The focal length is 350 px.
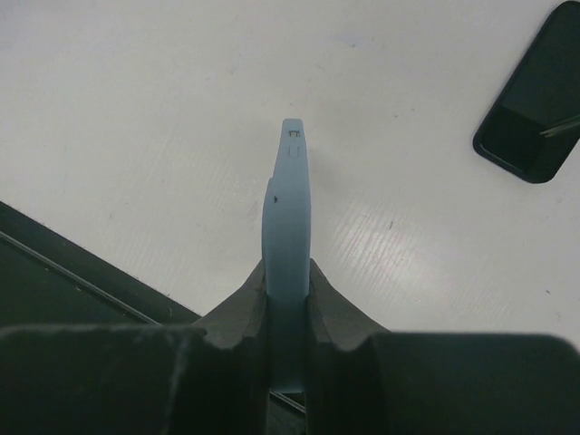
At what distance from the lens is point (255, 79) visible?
0.340 m

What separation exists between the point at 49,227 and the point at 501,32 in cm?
47.9

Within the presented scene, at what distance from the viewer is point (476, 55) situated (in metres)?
0.321

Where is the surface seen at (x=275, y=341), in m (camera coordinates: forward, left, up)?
(0.114, 0.005, -0.038)

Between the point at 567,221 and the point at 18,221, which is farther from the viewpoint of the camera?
the point at 18,221

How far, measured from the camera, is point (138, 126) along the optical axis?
352 millimetres

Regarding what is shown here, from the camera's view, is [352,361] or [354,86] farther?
[354,86]

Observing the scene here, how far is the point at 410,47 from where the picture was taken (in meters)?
0.326

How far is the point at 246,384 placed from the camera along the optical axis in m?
0.059

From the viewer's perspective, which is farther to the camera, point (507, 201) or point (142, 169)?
point (142, 169)

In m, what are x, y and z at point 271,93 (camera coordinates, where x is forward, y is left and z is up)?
(0.339, 0.019, 0.124)

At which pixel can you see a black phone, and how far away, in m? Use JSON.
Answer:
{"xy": [530, 104], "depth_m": 0.310}

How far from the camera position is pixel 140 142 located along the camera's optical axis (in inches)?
13.86

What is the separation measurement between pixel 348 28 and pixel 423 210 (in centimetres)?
18.5

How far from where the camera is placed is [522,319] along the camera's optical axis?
324 millimetres

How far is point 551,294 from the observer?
321 mm

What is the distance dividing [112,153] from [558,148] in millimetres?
418

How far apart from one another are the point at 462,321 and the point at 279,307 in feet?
0.919
